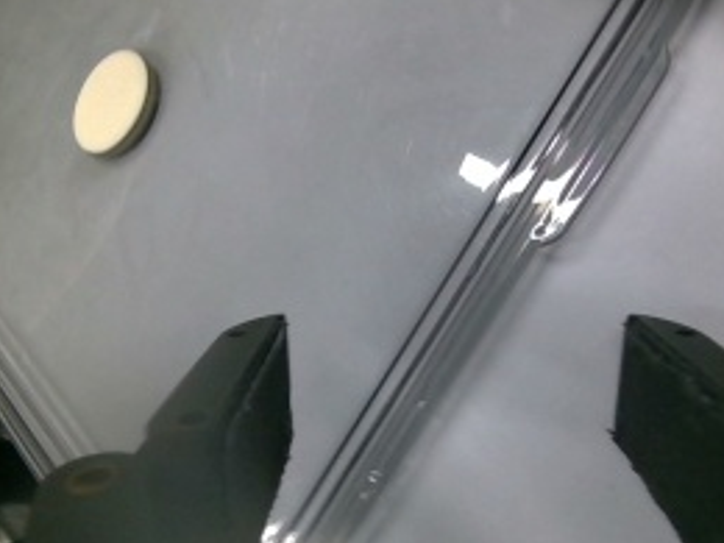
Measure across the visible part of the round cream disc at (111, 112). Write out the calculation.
Physical size ≈ 3.3 cm
Edges: (92, 151), (140, 56)
Apparent size = √((140 - 92)² + (151 - 56)²) = 106 px
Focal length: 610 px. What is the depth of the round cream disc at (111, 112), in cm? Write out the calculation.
Distance = focal length × physical size / apparent size = 610 × 3.3 / 106 = 19.0 cm
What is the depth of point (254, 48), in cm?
17.0
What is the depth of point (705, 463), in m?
0.07
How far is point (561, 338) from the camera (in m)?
0.11
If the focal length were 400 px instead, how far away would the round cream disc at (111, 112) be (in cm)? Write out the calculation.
Distance = focal length × physical size / apparent size = 400 × 3.3 / 106 = 12.5 cm
